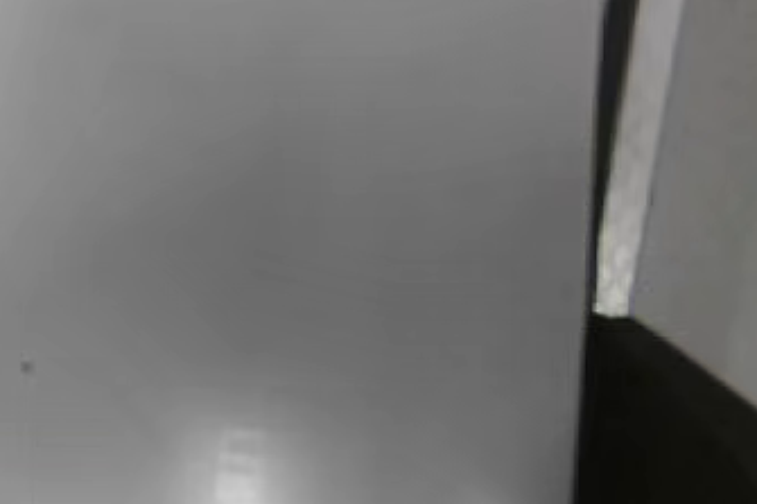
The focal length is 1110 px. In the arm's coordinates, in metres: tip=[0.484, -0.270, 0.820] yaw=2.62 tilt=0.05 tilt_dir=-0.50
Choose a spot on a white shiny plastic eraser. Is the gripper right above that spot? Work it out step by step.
White shiny plastic eraser: at (231, 272)
Going straight down, the gripper lands at: (249, 397)
Error right in the image ≈ -0.001 m
Error up in the image ≈ 0.025 m
Image right, in the arm's axes = (cos(yaw), sin(yaw)) = (cos(2.62), sin(2.62)) = (-0.867, 0.498)
Image up, in the arm's axes = (-sin(yaw), cos(yaw)) = (-0.498, -0.867)
Move = error right * image right + error up * image up = -0.001 * (-0.867, 0.498) + 0.025 * (-0.498, -0.867) = (-0.012, -0.022) m
Target = tip + move = (0.484, -0.270) + (-0.012, -0.022) = (0.472, -0.292) m
Distance to move = sqrt((-0.012)^2 + (-0.022)^2) = 0.025 m
Lined up (within 0.02 m)? 0.025 >= 0.02, so no
